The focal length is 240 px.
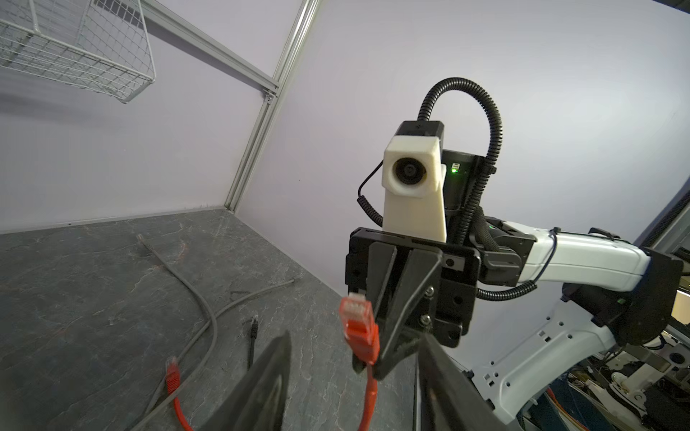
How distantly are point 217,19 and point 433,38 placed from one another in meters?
0.523

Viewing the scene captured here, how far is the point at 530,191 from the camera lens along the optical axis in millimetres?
619

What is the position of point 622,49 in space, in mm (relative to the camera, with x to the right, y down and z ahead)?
(615, -342, 545)

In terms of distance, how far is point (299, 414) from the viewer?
0.365 metres

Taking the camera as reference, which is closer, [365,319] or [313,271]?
[365,319]

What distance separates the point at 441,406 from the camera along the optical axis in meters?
0.071

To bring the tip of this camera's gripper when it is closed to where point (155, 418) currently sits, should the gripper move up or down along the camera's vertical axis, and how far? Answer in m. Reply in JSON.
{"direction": "down", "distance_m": 0.173}

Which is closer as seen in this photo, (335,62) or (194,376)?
(194,376)

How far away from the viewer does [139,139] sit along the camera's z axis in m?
0.506

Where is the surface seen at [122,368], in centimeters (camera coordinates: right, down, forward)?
(-28.5, 18.4, 30.6)

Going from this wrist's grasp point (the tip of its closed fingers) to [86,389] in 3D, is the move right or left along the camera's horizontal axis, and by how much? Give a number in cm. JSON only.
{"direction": "left", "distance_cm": 29.5}

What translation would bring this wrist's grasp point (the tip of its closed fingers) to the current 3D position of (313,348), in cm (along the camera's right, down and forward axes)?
(-7.1, 20.4, 39.1)

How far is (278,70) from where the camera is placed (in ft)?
2.402

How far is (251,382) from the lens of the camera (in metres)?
0.068

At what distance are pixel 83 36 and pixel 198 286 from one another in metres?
0.399

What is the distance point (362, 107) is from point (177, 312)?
62.7cm

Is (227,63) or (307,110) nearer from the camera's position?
(227,63)

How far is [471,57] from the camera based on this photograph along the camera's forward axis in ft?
2.056

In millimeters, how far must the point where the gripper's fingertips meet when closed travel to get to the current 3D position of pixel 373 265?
79

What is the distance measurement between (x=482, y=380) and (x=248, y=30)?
83.5 cm

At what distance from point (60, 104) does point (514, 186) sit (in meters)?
0.920

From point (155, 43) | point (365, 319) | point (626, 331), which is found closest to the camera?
point (365, 319)

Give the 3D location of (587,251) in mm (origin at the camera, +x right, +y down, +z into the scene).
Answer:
(307, 48, 314)

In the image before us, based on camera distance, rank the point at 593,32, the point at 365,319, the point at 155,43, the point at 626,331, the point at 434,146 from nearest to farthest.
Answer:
the point at 365,319 < the point at 434,146 < the point at 626,331 < the point at 155,43 < the point at 593,32

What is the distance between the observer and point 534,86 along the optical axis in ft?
1.954

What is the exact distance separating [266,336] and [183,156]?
46.3 cm

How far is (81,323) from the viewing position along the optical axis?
0.323 meters
